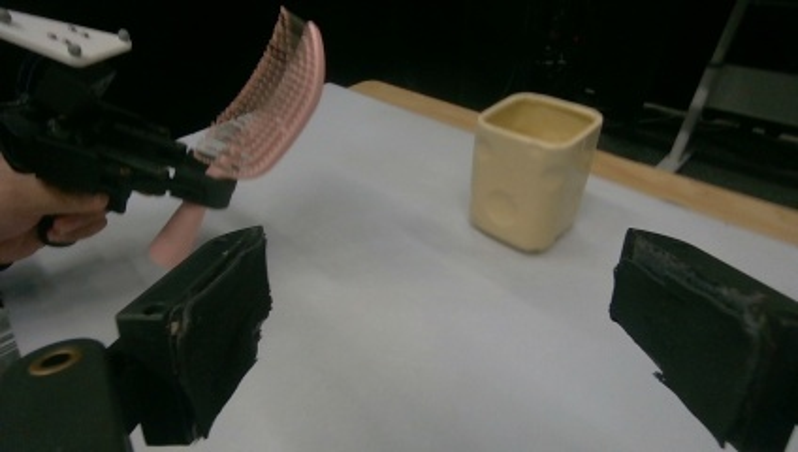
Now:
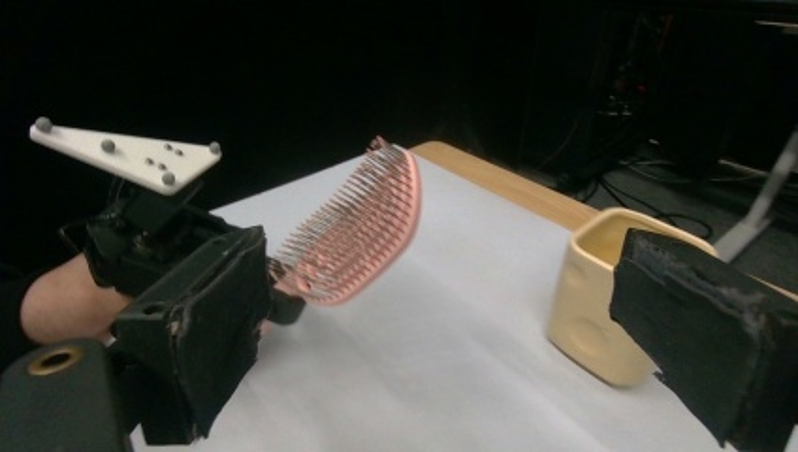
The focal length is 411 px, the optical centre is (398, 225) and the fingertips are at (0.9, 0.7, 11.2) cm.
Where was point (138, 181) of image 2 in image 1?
[41, 51]
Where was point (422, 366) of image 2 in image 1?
[357, 254]
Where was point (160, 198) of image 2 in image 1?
[69, 72]
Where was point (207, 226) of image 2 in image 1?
[129, 124]
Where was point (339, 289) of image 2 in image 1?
[261, 159]
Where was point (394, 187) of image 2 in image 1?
[302, 53]
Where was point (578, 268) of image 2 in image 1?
[486, 143]
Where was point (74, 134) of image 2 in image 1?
out of view
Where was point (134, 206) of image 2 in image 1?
[41, 85]
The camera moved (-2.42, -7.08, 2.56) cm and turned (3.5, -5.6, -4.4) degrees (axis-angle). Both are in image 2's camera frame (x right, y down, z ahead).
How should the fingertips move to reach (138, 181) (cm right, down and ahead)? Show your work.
Match in image 1: (41, 51)
Lens distortion: small
Corrected for the turn = (41, 51) rotated by (-3.5, 5.6, 4.4) degrees = (125, 68)
Shift in y = 68 - 181 = -113 px
Pixels from centre = 68 - 225 = -157 px
Depth = (focal length * move down - pixels from centre * move ahead) / shift = (411 * (-7.08) - (-157) * 2.56) / (-113) = (-2909.88 - (-401.92)) / (-113) = -2507.96 / (-113) = 22.2 cm
Right of the camera ~ -14.2 cm
Down from the camera ~ -2.4 cm
From the fingertips = (right, down, depth) - fingertips = (-14.2, -2.4, 22.2) - (0.9, 0.7, 11.2) = (-15.1, -3.1, 11.0) cm
Between the fingers? no
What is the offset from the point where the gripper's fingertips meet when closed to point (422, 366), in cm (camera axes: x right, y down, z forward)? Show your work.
Match in image 1: (357, 254)
Lens distortion: small
Corrected for the turn = (357, 254) rotated by (-3.5, 5.6, 4.4) degrees = (394, 277)
Shift in y = 277 - 366 = -89 px
Pixels from centre = 277 - 225 = 52 px
Depth = (focal length * move down - pixels from centre * move ahead) / shift = (411 * (-7.08) - 52 * 2.56) / (-89) = (-2909.88 - 133.12) / (-89) = -3043 / (-89) = 34.2 cm
Right of the camera = (x - centre x) * depth / focal length = (422 - 398) * 34.2 / 411 = 2.0 cm
Down from the camera = (y - centre y) * depth / focal length = (366 - 225) * 34.2 / 411 = 11.7 cm
From the fingertips = (right, down, depth) - fingertips = (2.0, 11.7, 34.2) - (0.9, 0.7, 11.2) = (1.1, 11.0, 23.0) cm
Between the fingers? no
